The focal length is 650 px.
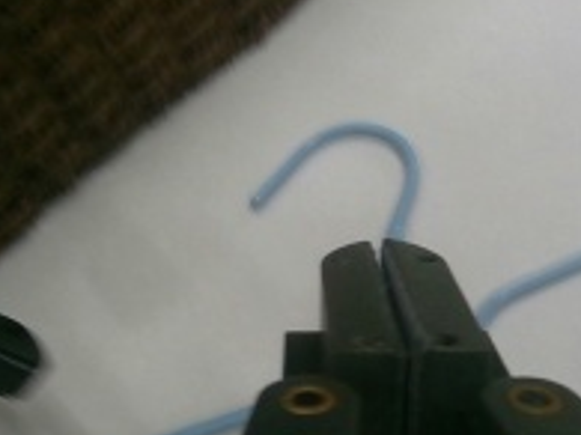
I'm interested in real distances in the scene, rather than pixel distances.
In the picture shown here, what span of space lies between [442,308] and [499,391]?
1.3 cm

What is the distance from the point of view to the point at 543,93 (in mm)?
232

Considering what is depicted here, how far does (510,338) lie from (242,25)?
0.167 m

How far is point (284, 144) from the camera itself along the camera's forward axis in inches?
9.89

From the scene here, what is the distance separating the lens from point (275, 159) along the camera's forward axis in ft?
0.815

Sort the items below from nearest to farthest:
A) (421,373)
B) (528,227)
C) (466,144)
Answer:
1. (421,373)
2. (528,227)
3. (466,144)

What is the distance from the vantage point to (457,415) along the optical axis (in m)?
0.073

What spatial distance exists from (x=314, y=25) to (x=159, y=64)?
0.068 metres

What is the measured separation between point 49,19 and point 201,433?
0.474 feet

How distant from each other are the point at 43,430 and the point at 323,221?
0.386 ft

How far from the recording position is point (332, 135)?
24.7 cm

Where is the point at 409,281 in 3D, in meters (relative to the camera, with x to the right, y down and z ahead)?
(0.016, 0.009, 0.086)

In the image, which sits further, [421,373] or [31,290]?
[31,290]

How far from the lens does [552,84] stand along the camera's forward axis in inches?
9.17

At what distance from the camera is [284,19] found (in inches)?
11.31

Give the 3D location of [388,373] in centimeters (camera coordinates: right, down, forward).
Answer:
(1.2, 1.8, 7.4)

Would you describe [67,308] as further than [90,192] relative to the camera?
No

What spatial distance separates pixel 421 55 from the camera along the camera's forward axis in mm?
257

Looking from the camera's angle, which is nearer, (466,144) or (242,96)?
(466,144)

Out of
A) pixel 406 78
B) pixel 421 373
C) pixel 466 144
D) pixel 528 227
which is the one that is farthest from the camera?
pixel 406 78

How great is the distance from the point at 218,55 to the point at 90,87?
0.186 feet

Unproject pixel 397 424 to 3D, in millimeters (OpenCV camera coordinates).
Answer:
(13, 25, 75)

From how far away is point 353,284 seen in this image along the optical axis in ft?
0.289
